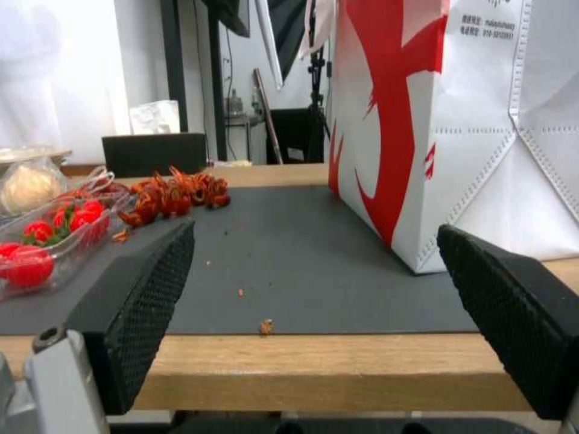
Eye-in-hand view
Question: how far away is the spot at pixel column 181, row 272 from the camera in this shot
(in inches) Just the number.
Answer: 4.3

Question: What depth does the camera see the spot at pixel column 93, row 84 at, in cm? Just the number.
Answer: 74.3

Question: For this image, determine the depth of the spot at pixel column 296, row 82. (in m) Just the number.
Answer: 2.728

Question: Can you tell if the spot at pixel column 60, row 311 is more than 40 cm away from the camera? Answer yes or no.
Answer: no

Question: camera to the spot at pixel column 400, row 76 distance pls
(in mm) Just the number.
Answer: 261

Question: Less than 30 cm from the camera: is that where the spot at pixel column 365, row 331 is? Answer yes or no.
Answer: yes

